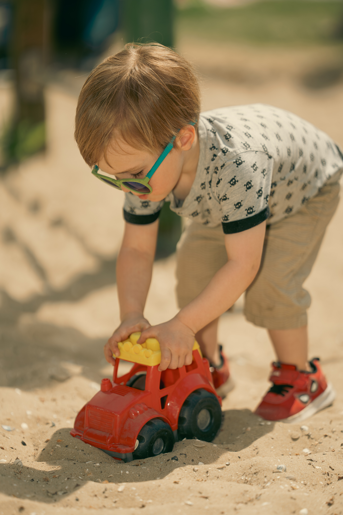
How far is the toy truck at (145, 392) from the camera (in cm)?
258.0
